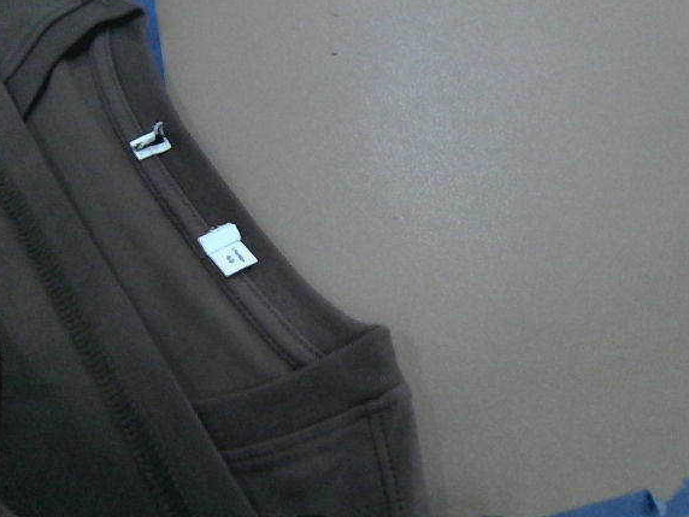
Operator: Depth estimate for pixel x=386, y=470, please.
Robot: Estimated at 0.168 m.
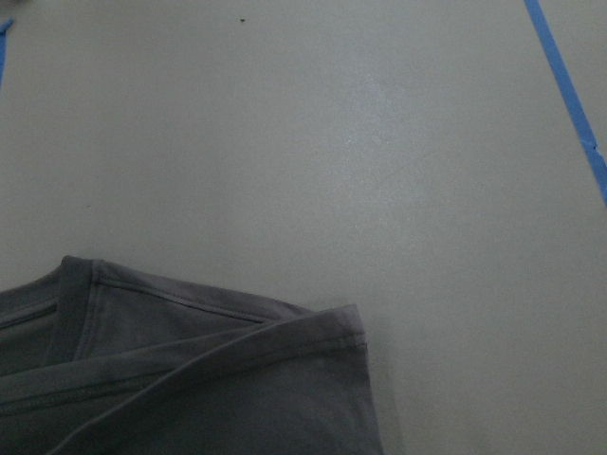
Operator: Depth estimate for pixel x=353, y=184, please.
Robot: Estimated at 0.282 m.
